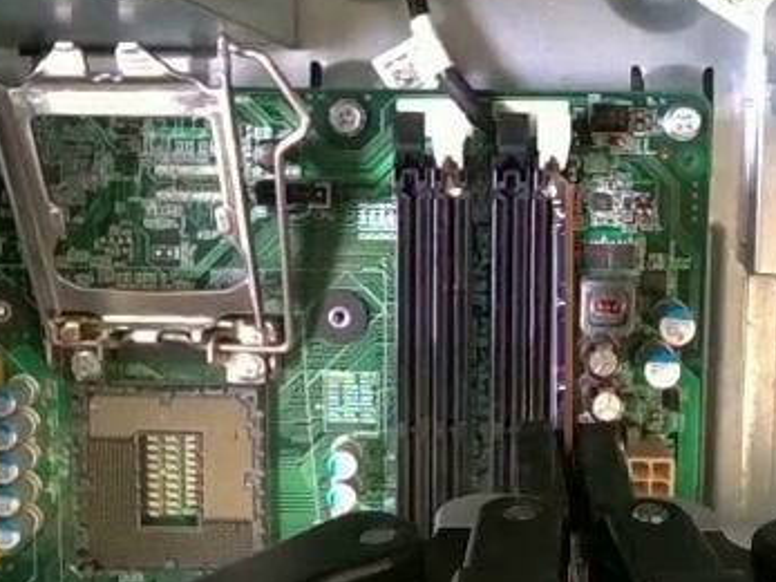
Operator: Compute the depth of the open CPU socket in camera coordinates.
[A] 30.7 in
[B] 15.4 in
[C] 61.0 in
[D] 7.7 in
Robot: [D] 7.7 in
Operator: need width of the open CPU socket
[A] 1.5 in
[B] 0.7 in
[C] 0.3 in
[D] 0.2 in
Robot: [A] 1.5 in
